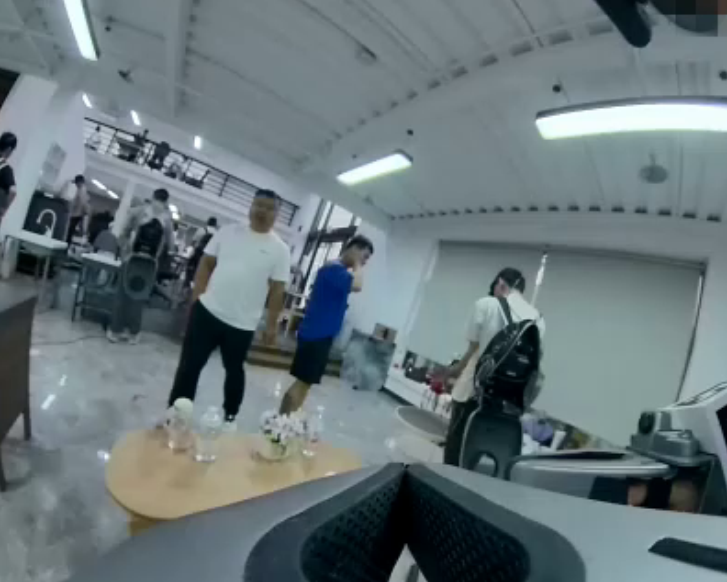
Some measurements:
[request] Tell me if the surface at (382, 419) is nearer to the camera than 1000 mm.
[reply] No
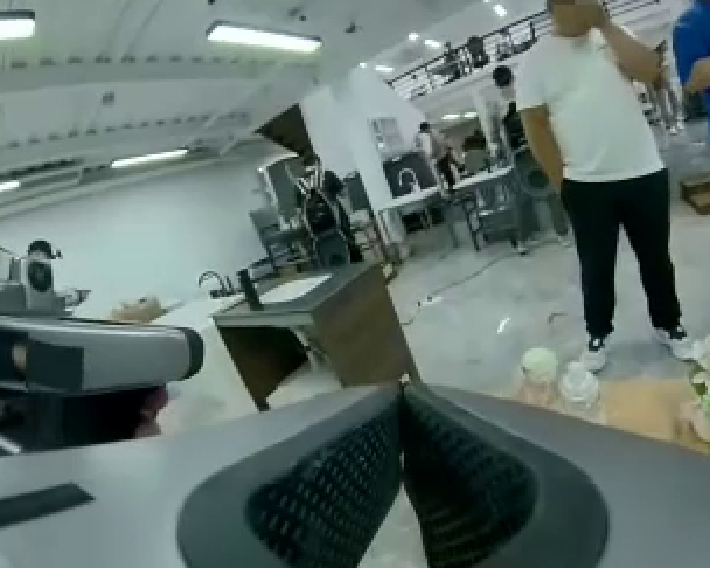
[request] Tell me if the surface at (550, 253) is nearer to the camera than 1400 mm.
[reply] No
